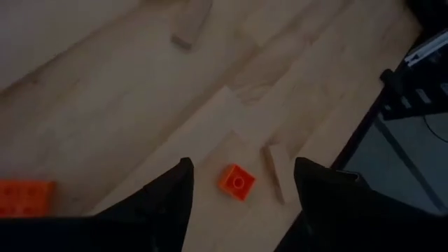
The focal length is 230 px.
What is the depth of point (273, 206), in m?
0.30
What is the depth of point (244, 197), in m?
0.26
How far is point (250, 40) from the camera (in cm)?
31.4
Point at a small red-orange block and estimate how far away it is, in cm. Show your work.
Position in the image: (236, 181)
Edge pixels: (224, 173), (250, 190)
Apparent size = sqrt((250 - 224)^2 + (190 - 173)^2) = 31 px
Actual size: about 3.7 cm
Distance = focal length * actual size / apparent size = 230 * 3.7 / 31 = 27.5 cm
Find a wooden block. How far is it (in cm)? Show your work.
Position in the image: (193, 15)
Edge pixels: (179, 16), (201, 26)
Apparent size = sqrt((201 - 179)^2 + (26 - 16)^2) = 24 px
Actual size: about 2.9 cm
Distance = focal length * actual size / apparent size = 230 * 2.9 / 24 = 27.8 cm
